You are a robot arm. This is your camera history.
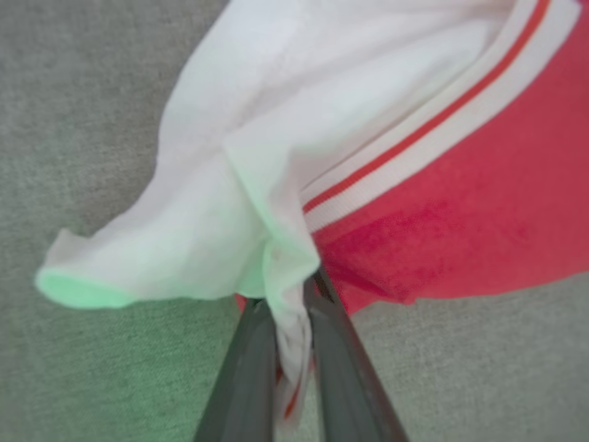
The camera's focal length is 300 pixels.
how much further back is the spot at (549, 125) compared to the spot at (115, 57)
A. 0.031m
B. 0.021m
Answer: B
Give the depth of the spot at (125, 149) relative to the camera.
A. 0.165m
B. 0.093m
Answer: B
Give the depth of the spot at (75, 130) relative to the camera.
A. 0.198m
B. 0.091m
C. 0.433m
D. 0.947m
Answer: B
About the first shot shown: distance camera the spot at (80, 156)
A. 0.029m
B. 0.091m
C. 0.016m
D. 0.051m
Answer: B
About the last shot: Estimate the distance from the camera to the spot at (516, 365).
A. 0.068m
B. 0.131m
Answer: B
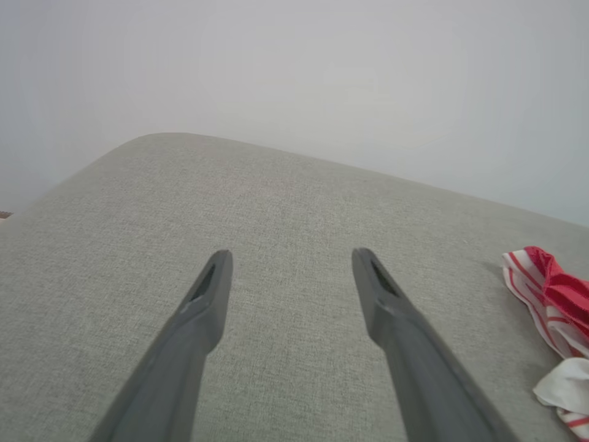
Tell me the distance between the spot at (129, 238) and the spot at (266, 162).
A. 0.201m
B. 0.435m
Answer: A
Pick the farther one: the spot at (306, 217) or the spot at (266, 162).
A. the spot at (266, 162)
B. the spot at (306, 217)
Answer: A
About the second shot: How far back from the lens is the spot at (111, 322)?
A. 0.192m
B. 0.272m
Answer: A
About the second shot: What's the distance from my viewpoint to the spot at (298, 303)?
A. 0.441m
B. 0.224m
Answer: B
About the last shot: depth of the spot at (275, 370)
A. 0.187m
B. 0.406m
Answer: A
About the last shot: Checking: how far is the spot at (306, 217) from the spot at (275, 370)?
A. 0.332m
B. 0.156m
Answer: B
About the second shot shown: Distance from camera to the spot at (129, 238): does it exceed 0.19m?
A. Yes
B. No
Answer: A
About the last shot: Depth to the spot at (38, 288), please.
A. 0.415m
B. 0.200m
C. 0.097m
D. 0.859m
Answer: B
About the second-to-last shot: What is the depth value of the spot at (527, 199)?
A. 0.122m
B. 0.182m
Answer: A
